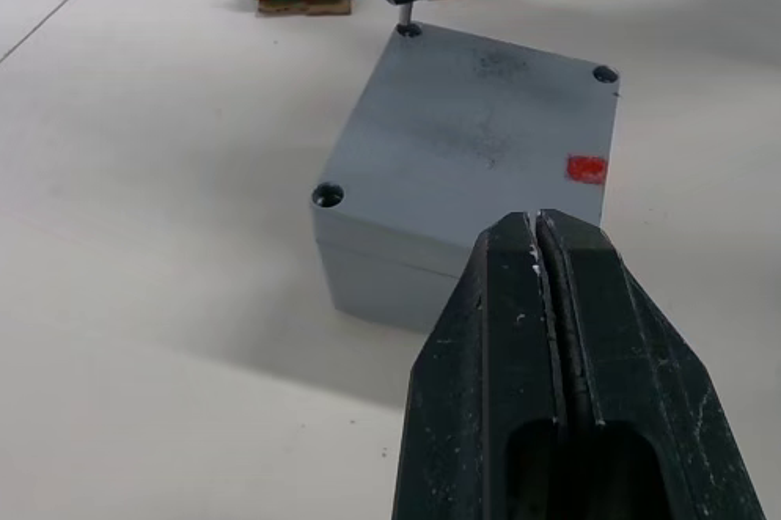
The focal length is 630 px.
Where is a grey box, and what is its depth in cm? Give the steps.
Location: (470, 129)
Endpoints: (331, 156), (599, 218)
Size in pixels = √((599 − 331)² + (218 − 156)²) = 275 px
Physical size ≈ 7.2 cm
Distance from the camera = focal length × physical size ÷ size in pixels = 630 × 7.2 ÷ 275 = 16.5 cm
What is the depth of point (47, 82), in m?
0.252
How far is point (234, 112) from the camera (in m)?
0.248
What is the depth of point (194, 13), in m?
0.281
